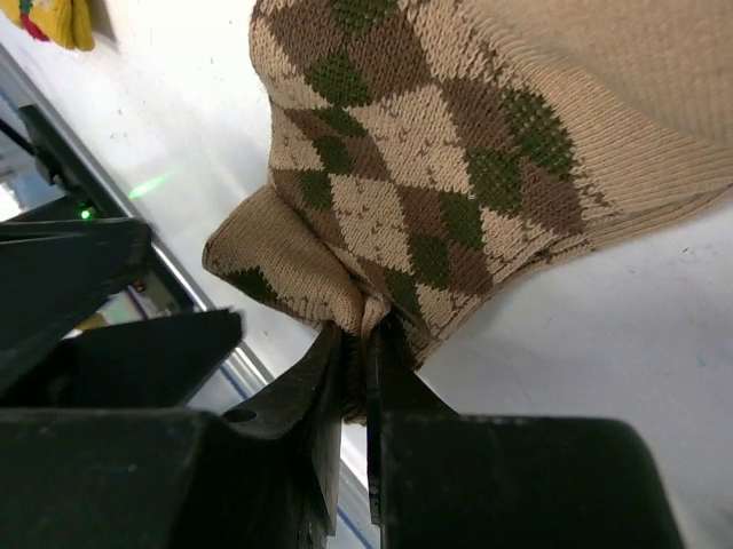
pixel x=633, y=198 range from camera (metres) = 0.072
pixel x=87, y=183 depth from viewpoint (metres) = 0.322
Distance (pixel x=501, y=365, pixel x=633, y=198) (metres) = 0.073
pixel x=45, y=400/pixel x=426, y=333 closer to camera = pixel x=426, y=333
